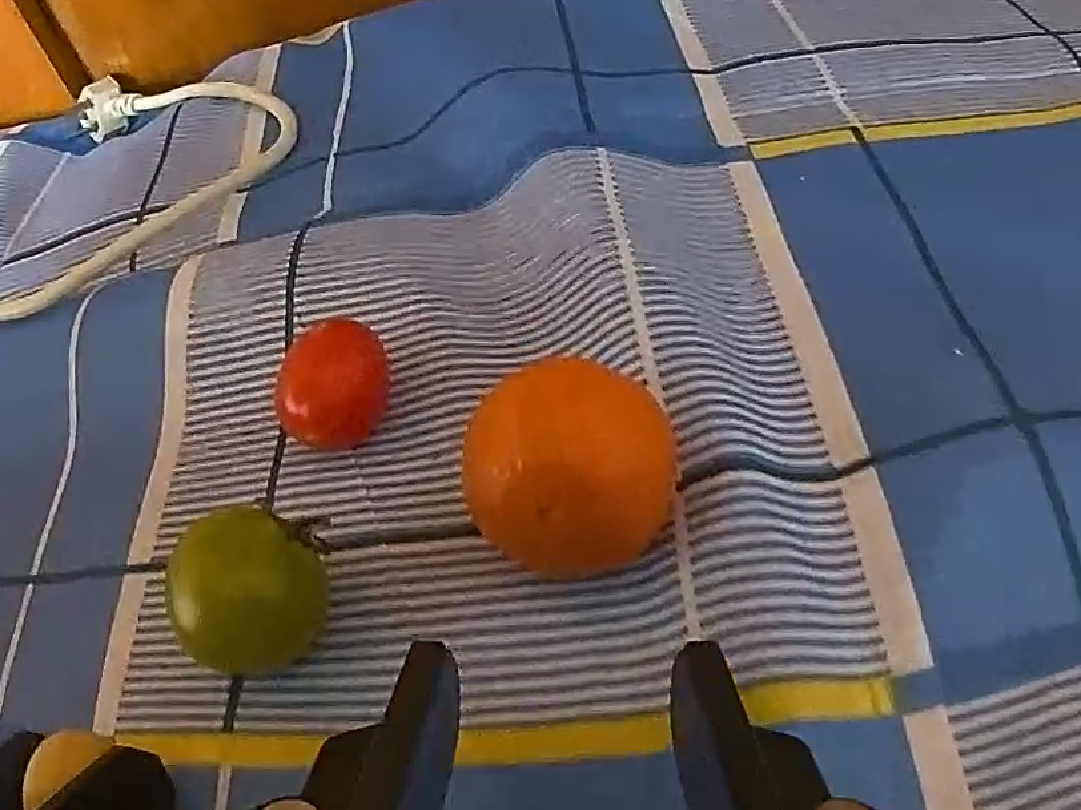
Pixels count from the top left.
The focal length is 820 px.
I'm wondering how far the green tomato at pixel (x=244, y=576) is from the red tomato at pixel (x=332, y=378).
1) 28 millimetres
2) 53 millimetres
2
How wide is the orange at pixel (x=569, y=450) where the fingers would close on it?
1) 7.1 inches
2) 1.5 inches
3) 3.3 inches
2
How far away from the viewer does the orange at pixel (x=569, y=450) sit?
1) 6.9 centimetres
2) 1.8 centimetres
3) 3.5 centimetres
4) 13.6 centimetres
4
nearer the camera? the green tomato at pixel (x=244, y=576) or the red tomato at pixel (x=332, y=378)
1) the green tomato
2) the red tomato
1
